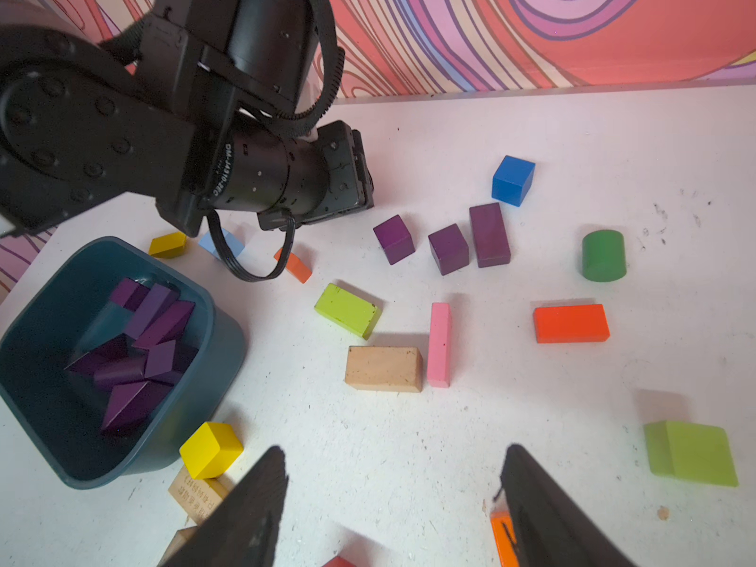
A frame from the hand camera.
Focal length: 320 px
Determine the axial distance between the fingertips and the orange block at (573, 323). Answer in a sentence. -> Ignoring sideways offset, the orange block at (573, 323) is ahead of the fingertips along the tool axis by 15.4 centimeters.
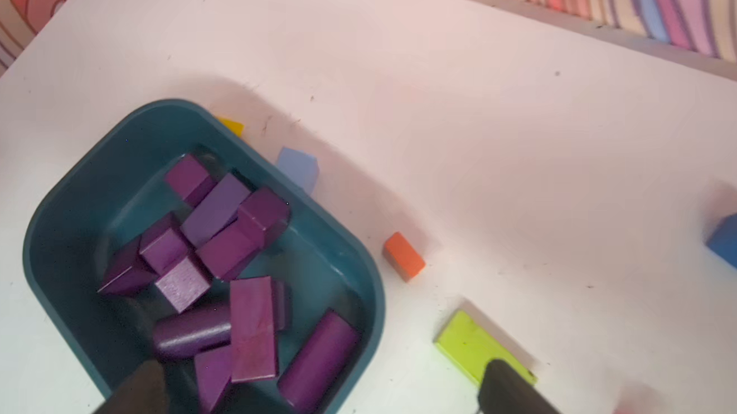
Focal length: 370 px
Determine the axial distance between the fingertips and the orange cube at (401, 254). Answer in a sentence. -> Ignoring sideways offset, the orange cube at (401, 254) is ahead of the fingertips along the tool axis by 15.5 centimeters.
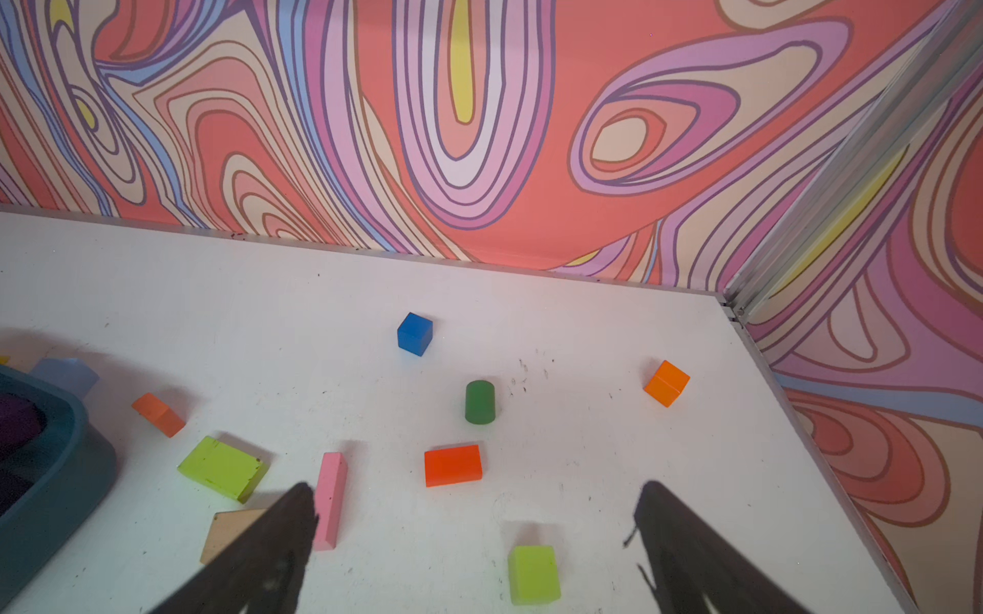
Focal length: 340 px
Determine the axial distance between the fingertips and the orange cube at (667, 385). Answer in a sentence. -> Ignoring sideways offset, the orange cube at (667, 385) is ahead of the fingertips along the tool axis by 23.9 centimeters.
